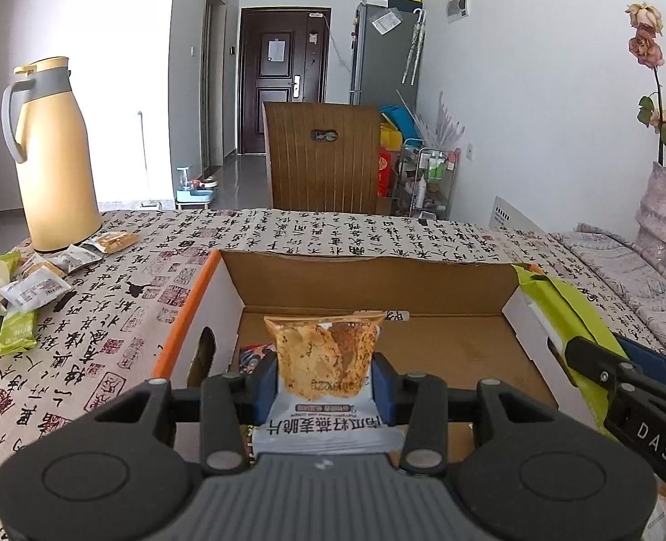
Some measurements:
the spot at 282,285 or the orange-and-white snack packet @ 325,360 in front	The orange-and-white snack packet @ 325,360.
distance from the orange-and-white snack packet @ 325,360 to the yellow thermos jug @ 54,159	0.510 m.
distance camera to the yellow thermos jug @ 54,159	0.363 m.
